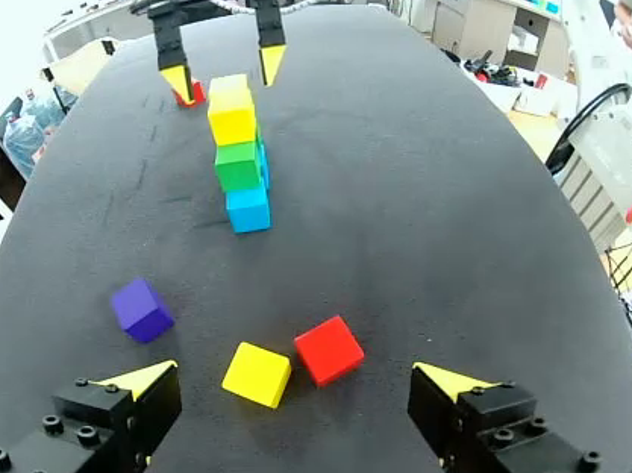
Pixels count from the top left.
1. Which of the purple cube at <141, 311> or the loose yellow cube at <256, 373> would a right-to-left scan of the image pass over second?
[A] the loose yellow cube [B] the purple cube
B
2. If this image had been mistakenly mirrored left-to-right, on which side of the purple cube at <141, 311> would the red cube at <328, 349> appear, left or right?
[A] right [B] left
B
